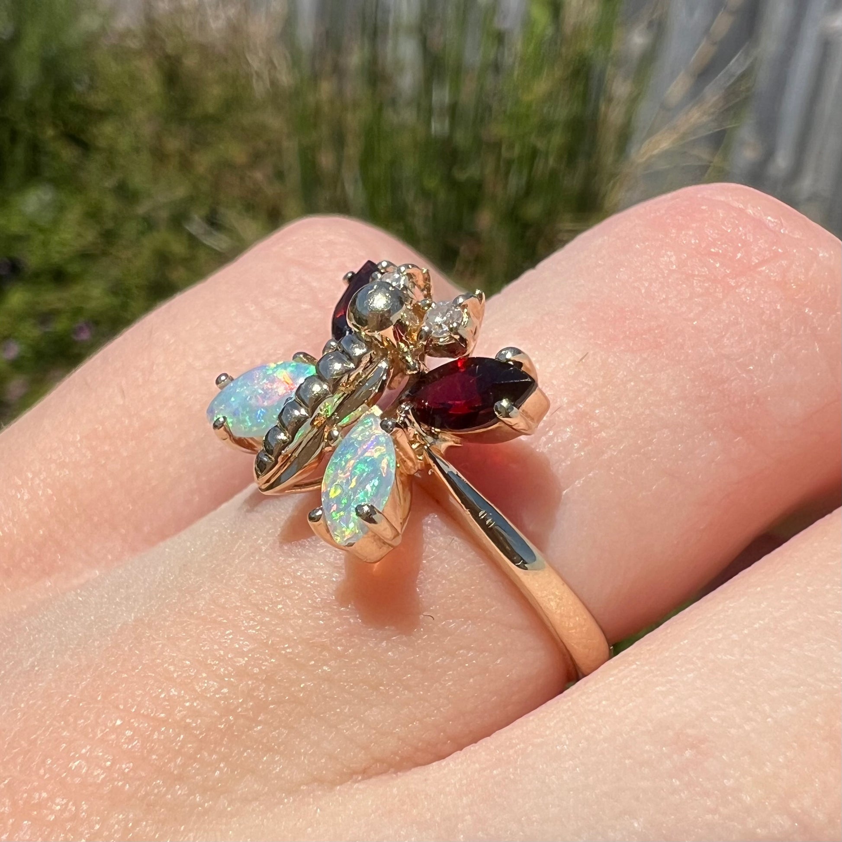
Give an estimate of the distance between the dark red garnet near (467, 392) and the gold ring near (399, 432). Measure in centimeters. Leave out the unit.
0.4
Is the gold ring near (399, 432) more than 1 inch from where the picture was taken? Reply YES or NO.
YES
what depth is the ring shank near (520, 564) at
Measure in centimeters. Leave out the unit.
5.5
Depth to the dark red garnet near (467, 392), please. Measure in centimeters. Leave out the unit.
5.4
